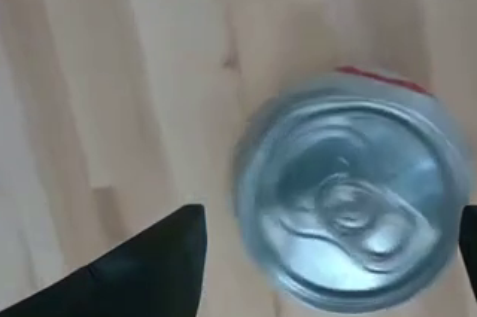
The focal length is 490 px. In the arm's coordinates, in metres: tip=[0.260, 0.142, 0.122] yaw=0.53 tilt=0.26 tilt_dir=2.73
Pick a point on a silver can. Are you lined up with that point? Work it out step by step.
Silver can: at (351, 195)
Going straight down, the gripper lands at: (347, 224)
Gap right in the picture ≈ 0.000 m
Gap up in the picture ≈ 0.007 m
Picture right, in the arm's axes = (cos(yaw), sin(yaw)) = (cos(0.53), sin(0.53)) = (0.863, 0.506)
Picture up, in the arm's axes = (-sin(yaw), cos(yaw)) = (-0.506, 0.863)
Move = gap right × picture right + gap up × picture up = 0.000 × (0.863, 0.506) + 0.007 × (-0.506, 0.863) = (-0.004, 0.006) m
New position = tip + move = (0.260, 0.142) + (-0.004, 0.006) = (0.256, 0.148) m
Distance to move = √((-0.004)² + 0.006²) = 0.007 m
Lined up (within 0.02 m)? 0.007 < 0.02, so yes
